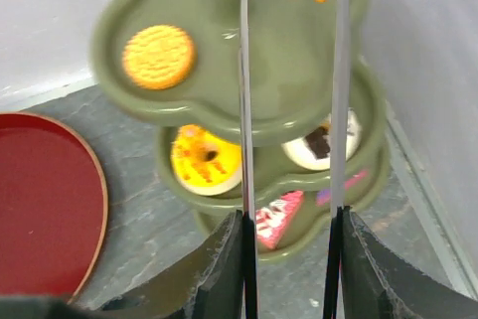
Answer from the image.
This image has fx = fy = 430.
Operator: Going by the photo, to move the olive-green three-tier stand at pixel [277, 52] to where the round orange biscuit at pixel [158, 55] is, would you go right or left?
Robot: left
Operator: Please say whether the round orange biscuit at pixel [158, 55] is narrow enough for gripper fingers that open to 100 millimeters.
Robot: yes
Operator: To get the yellow-iced donut at pixel [205, 159] over to the olive-green three-tier stand at pixel [277, 52], would it have to go right or left in the image?
Robot: right
